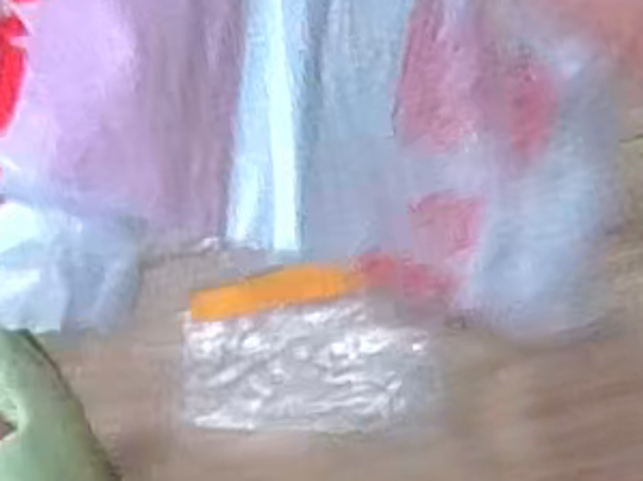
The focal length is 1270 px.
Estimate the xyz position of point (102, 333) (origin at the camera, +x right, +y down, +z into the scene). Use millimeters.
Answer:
(-81, 35, 471)

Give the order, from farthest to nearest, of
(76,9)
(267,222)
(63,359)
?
(63,359), (267,222), (76,9)

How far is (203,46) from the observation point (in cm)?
28.1

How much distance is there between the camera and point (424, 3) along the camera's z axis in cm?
32.3

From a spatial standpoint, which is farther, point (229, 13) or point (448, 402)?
point (448, 402)

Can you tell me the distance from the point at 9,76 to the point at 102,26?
0.074ft

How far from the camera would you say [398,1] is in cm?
31.6

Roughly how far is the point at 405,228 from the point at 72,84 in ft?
0.318

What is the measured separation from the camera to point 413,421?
488mm

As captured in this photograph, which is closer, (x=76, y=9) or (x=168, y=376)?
(x=76, y=9)

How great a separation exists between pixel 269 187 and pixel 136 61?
46mm

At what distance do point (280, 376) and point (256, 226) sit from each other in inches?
7.98

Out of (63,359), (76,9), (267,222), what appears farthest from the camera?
(63,359)

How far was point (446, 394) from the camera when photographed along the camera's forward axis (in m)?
0.487

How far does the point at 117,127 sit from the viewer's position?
26.9 centimetres

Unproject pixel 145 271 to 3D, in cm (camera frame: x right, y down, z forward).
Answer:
(-6.6, 1.2, 47.3)

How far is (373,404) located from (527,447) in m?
0.060

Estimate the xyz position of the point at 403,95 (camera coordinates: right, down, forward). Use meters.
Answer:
(0.020, -0.036, 0.319)

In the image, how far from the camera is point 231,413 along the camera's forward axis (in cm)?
49.4

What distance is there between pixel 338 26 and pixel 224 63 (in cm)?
3.4

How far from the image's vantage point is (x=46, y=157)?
26.0 cm

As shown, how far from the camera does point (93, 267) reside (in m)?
0.457

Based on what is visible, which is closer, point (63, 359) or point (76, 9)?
point (76, 9)
